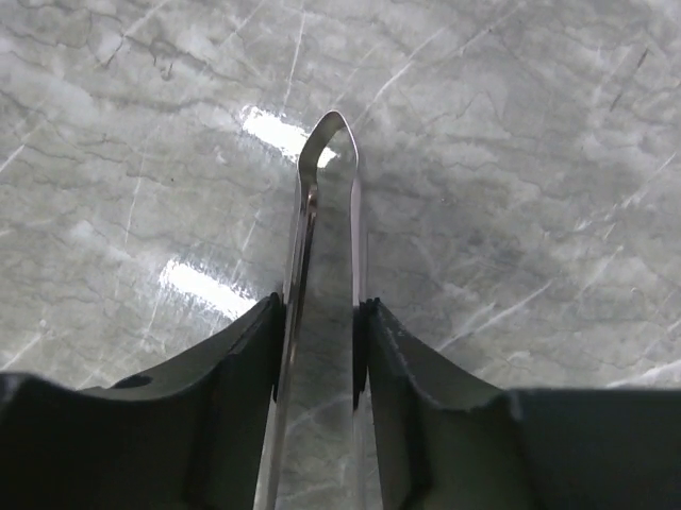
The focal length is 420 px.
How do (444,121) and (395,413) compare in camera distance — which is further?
(444,121)

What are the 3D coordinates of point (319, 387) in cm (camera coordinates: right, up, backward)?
(-0.7, -5.0, -15.9)

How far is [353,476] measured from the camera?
16.6cm

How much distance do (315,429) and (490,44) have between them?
15.3 centimetres

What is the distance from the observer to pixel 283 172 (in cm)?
14.6

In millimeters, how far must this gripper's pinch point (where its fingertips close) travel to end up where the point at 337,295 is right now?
8

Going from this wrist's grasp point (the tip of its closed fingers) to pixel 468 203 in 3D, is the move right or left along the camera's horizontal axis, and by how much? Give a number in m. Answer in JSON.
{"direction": "right", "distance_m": 0.052}

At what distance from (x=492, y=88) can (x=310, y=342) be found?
11.1 cm

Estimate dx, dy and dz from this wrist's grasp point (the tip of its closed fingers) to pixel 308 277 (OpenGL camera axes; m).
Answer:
(-0.005, 0.010, -0.003)

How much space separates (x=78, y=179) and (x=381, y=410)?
0.431ft

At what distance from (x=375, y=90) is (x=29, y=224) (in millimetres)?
133

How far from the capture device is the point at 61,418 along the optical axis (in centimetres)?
3.9

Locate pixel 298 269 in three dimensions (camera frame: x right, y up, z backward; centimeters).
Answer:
(-1.5, -0.4, -15.2)

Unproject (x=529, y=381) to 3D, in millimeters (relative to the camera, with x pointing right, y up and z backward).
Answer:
(73, -48, -159)

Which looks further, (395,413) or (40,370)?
(40,370)

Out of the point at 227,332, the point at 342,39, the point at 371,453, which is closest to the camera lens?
the point at 227,332

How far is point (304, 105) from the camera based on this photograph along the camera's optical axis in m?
0.143

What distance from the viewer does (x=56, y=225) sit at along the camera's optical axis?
0.150 meters

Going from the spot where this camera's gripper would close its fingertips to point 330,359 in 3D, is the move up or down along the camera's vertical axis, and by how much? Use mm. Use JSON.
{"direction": "down", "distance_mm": 21}

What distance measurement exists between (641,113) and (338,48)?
4.20 inches

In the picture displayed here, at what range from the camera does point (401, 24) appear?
0.138 meters

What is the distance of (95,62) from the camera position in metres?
0.141

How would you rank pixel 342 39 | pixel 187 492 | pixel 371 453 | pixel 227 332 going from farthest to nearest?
pixel 371 453
pixel 342 39
pixel 227 332
pixel 187 492

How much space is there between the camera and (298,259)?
0.496 feet

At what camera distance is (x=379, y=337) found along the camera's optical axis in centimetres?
10.6

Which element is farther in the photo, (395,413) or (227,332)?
(227,332)

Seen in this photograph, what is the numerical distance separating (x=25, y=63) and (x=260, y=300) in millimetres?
114
